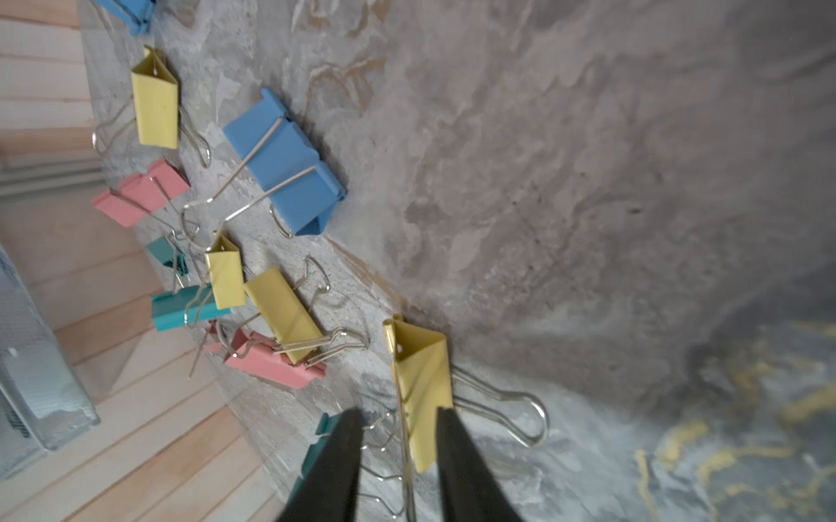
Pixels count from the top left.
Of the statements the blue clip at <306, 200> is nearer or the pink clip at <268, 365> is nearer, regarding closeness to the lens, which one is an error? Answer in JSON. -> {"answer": "the pink clip is nearer"}
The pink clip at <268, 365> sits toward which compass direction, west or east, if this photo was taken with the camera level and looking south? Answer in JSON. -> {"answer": "east"}
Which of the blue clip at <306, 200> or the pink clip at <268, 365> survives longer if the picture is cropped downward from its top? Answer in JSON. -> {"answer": "the pink clip"}
